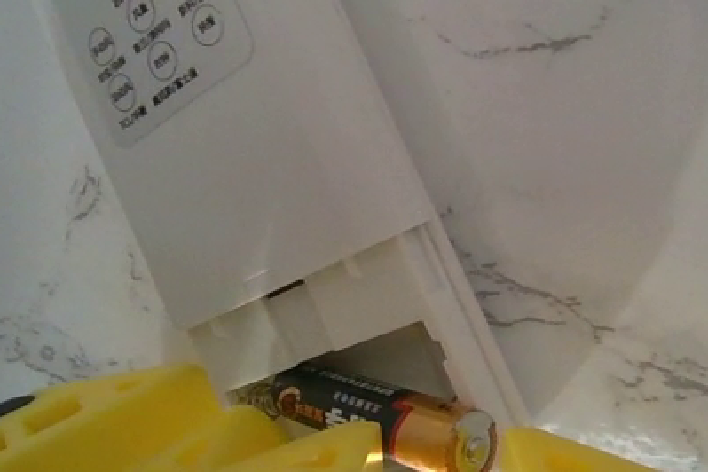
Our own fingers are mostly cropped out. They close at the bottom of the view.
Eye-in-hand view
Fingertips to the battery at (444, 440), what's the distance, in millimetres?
4 mm.
